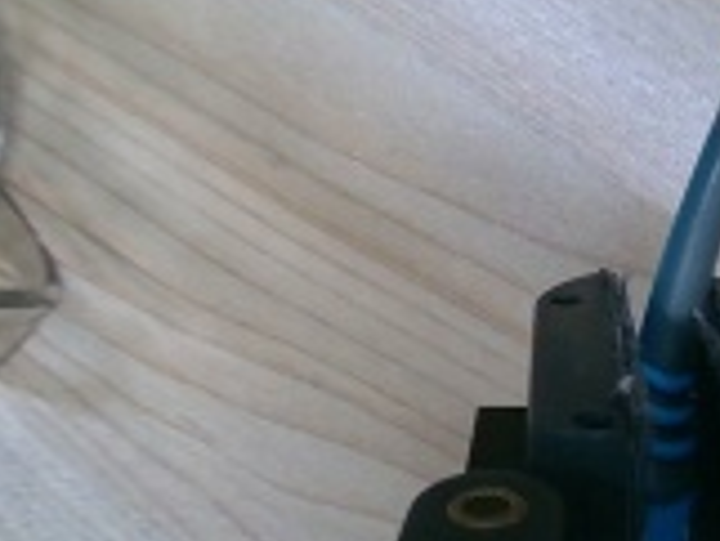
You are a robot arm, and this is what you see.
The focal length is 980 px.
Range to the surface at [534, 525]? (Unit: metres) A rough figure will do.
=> Approximately 0.07 metres
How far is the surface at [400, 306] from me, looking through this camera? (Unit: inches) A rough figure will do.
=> Approximately 6 inches
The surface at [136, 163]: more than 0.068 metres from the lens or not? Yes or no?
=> Yes
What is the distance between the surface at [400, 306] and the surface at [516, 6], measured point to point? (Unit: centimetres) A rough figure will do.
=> Approximately 5 centimetres
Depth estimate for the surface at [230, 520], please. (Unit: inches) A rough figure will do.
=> Approximately 6 inches
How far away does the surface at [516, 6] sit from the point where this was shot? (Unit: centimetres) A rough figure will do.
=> Approximately 16 centimetres
